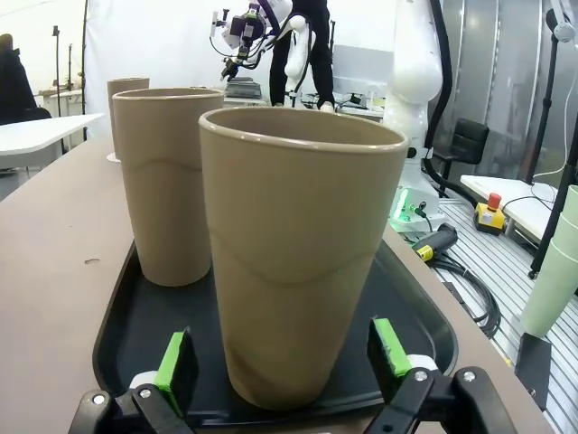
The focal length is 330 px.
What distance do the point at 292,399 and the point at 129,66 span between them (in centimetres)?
267.8

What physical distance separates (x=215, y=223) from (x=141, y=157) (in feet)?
0.35

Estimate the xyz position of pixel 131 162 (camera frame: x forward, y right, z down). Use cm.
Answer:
(20.0, -10.1, -4.1)

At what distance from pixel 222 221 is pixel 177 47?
102.36 inches

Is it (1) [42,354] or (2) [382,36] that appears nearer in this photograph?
(1) [42,354]

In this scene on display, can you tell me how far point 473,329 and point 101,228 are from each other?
0.40m

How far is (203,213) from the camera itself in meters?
0.23

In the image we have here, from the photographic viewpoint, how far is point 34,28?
250.6cm

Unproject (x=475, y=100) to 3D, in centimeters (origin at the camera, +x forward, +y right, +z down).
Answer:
(256.7, 180.8, -115.7)

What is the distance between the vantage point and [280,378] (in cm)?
14.8

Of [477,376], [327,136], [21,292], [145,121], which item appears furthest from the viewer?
[21,292]

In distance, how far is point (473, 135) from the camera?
7.358ft

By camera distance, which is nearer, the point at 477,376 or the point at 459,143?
the point at 477,376

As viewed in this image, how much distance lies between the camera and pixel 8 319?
192 millimetres

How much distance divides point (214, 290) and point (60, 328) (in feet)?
0.43

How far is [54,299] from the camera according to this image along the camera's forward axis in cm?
22.8

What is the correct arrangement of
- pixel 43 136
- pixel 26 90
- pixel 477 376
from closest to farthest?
pixel 477 376
pixel 43 136
pixel 26 90

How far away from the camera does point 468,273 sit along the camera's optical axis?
0.57 m

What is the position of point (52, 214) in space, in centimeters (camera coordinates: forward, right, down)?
(36.7, -31.0, -1.3)

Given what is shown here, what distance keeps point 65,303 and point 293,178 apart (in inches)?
9.44

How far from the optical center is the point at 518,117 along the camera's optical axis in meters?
2.15

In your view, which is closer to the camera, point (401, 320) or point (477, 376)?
point (477, 376)

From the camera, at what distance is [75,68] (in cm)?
277.3
